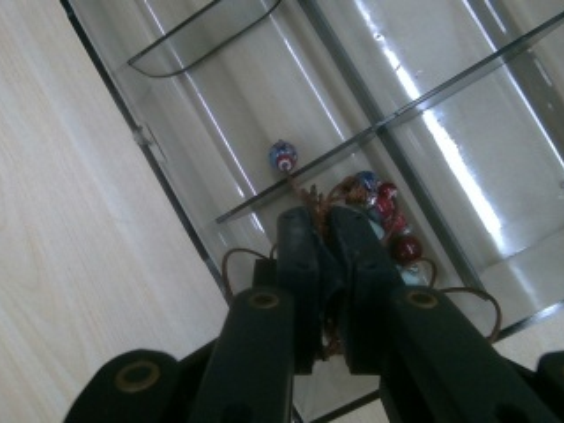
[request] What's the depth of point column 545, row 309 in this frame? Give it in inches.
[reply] The camera is 5.2in from point column 545, row 309.
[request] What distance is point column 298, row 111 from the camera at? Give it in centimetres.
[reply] 14.1cm.
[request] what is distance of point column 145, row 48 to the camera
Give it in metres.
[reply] Roughly 0.149m.
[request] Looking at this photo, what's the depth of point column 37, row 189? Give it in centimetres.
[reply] Maybe 16.0cm.
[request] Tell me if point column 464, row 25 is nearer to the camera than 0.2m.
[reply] yes
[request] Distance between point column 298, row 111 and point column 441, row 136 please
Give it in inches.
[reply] Best guess: 2.0in.
